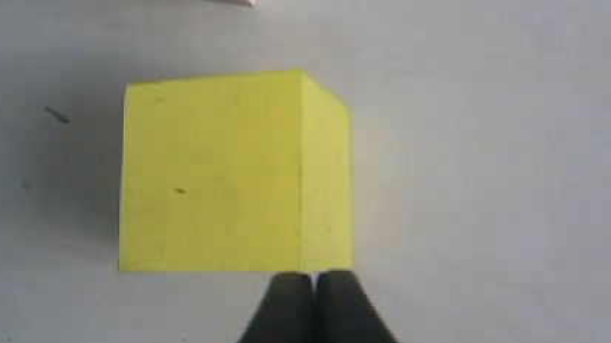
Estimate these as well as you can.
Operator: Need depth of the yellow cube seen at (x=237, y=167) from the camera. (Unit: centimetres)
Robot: 21.8
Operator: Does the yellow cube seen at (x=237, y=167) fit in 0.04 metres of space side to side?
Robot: No.
